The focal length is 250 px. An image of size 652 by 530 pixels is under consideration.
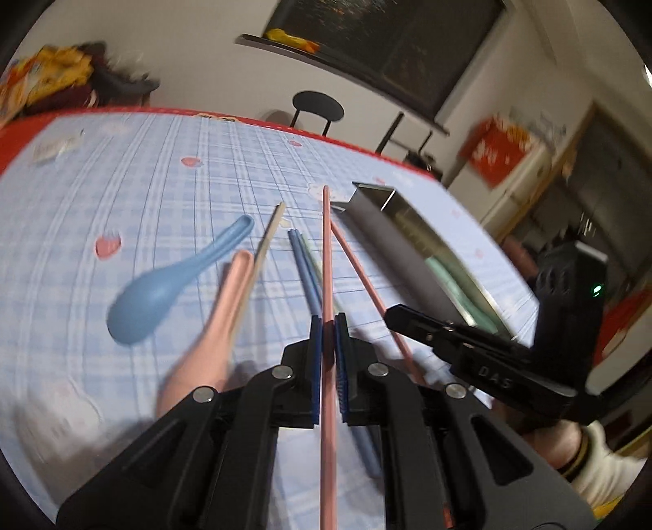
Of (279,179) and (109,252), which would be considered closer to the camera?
(109,252)

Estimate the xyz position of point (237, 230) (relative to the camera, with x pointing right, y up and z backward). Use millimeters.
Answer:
(-76, 27, -204)

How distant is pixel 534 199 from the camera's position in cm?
158.1

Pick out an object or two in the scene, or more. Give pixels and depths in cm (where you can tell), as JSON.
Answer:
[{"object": "steel tray", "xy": [391, 241], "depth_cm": 27.7}, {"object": "pink chopstick", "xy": [326, 252]}, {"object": "cream chopstick", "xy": [265, 244], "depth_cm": 22.1}, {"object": "pink spoon", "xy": [220, 322], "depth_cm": 15.0}, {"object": "blue spoon", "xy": [171, 281], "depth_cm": 14.1}]

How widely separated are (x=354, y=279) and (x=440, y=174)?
55.41 inches

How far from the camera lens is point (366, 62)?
1.109 metres

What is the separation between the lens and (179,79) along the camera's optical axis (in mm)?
731

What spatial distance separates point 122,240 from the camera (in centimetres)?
15.2

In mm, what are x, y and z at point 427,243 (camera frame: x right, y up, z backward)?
(142, 25, -331)

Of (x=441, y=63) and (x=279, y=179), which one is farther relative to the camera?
(x=441, y=63)

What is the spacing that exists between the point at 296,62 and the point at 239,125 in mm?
851

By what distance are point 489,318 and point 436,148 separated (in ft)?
5.984

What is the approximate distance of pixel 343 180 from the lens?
40.3 cm

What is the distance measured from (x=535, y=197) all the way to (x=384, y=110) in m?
1.544

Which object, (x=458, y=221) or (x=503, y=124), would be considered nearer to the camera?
(x=458, y=221)

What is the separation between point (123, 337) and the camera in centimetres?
10.9

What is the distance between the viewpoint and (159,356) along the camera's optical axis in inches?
4.65

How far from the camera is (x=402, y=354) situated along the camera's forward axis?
190 millimetres
